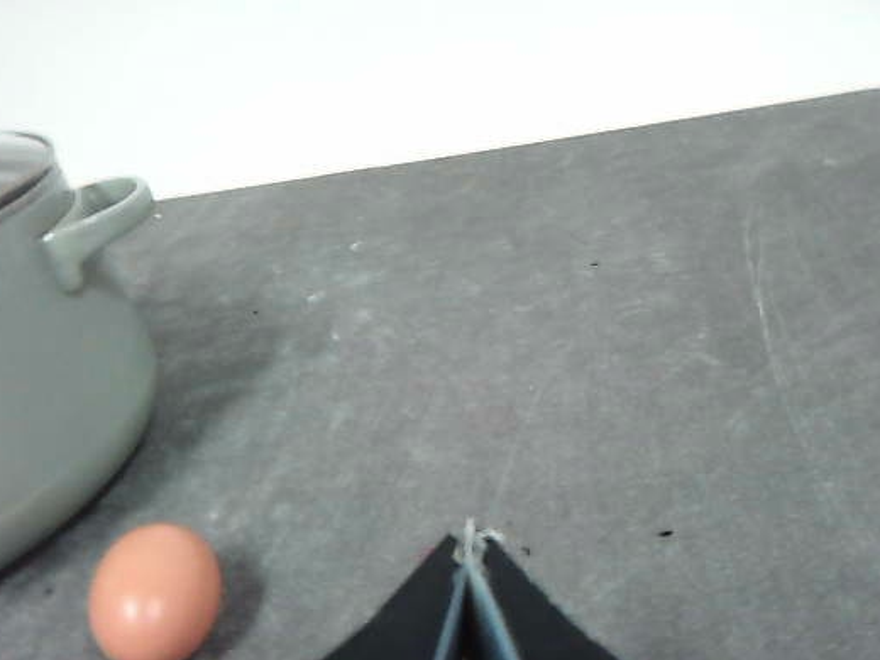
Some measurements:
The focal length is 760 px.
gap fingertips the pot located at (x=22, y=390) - 24.2 centimeters.
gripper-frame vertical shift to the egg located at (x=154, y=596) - Down 7.9 centimeters.
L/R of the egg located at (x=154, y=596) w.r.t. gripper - Left.
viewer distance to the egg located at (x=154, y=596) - 25.4 centimeters.
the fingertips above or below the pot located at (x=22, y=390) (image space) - Below.
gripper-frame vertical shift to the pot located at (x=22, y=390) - Down 3.0 centimeters.
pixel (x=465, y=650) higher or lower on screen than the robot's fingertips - Lower.
